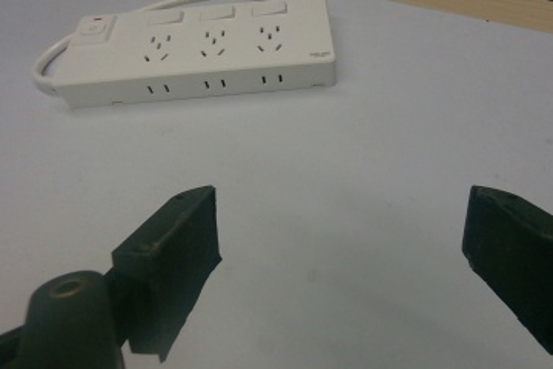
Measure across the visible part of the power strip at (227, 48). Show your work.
Real span ~ 21.2 cm
Edges: (58, 64), (331, 39)
Apparent span = sqrt((331 - 58)**2 + (64 - 39)**2) = 274 px
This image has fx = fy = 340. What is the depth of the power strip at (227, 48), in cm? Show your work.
Depth = focal length * real span / apparent span = 340 * 21.2 / 274 = 26.3 cm
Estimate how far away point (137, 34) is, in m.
0.270
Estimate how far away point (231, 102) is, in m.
0.260
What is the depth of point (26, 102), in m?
0.273
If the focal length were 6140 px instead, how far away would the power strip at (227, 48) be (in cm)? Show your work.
Depth = focal length * real span / apparent span = 6140 * 21.2 / 274 = 475.1 cm
